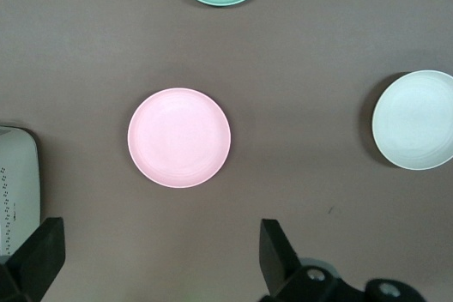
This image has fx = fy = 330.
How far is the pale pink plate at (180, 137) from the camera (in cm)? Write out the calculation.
Real size ≈ 19.7 cm
Edge pixels: (143, 174), (214, 102)
Size in the image = sqrt((214 - 143)^2 + (174 - 102)^2) = 101 px
Distance = focal length * real size / size in the image = 330 * 19.7 / 101 = 64.4 cm
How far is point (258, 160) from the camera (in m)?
0.672
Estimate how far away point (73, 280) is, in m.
0.696
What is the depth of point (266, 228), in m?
0.140
